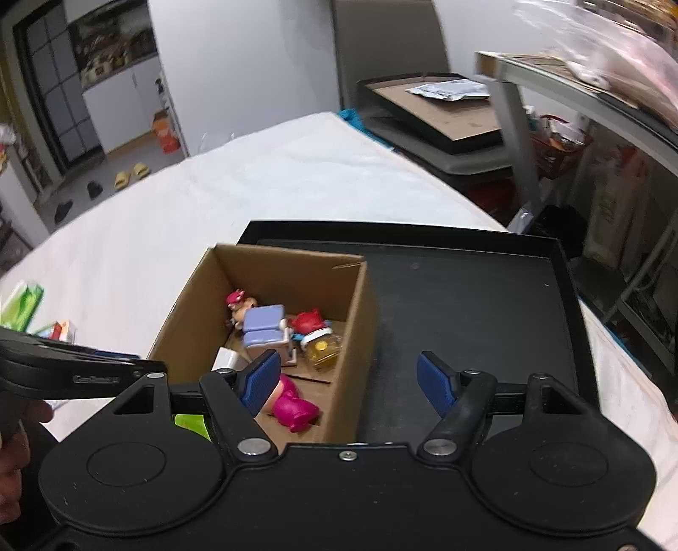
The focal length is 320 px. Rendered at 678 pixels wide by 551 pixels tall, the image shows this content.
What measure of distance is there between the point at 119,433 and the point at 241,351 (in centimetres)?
26.0

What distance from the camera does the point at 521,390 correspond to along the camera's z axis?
82mm

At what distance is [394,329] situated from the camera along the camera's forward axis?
31.7 centimetres

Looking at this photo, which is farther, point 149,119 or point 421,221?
point 149,119

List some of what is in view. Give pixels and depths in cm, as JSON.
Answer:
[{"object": "tray", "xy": [466, 314], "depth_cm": 31.8}, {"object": "shelf", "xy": [585, 93], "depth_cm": 23.0}]

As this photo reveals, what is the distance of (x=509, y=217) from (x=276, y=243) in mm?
668

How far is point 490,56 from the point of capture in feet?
1.01

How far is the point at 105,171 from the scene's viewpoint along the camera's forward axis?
6.064 feet

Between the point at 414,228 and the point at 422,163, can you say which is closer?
the point at 414,228

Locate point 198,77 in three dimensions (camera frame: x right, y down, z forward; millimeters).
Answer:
(-722, -975, 1173)

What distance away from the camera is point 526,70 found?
28.4 cm

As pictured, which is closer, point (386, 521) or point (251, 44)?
point (386, 521)

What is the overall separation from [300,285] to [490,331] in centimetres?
19.9

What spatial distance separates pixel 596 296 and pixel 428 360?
3.083ft

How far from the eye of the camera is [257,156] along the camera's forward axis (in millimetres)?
606

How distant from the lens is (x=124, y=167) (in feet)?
5.91

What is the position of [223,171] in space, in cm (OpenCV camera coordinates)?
(-25.4, -21.9, 58.1)

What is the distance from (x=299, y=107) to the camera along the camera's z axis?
1.53 metres
